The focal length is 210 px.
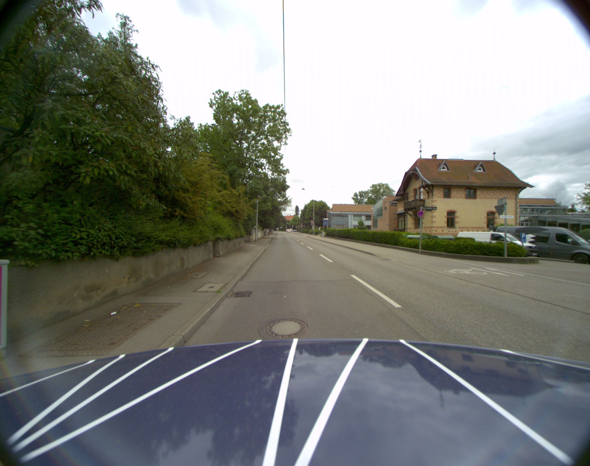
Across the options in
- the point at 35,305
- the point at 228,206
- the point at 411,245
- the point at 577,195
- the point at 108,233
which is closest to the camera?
the point at 35,305

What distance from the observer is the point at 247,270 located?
821cm

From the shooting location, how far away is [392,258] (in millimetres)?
10720

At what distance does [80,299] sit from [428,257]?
504 inches

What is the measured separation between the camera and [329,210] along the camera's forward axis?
207 ft

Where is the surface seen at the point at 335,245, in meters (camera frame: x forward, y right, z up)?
(16.85, 3.21, -0.83)

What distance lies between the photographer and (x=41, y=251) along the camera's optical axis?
288 centimetres

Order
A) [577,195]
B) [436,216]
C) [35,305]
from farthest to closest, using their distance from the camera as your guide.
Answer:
[577,195] → [436,216] → [35,305]

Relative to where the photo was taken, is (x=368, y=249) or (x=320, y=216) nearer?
(x=368, y=249)

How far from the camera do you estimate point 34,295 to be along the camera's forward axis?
9.43ft

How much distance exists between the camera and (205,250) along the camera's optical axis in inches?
355

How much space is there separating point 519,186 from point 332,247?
2734cm

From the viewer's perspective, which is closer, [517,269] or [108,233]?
[108,233]

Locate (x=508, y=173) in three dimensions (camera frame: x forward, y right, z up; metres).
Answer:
(26.18, 26.84, 7.83)

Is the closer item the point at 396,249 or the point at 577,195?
the point at 396,249

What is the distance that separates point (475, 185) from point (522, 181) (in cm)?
516

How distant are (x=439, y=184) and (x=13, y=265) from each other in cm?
3077

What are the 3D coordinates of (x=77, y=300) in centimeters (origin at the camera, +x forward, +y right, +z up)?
(346, -365, -108)

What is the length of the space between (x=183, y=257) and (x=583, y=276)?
1347 cm

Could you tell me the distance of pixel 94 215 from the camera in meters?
4.16

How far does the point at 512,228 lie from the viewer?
57.4 feet

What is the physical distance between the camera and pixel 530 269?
8024 millimetres

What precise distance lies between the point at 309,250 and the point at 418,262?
6030 millimetres
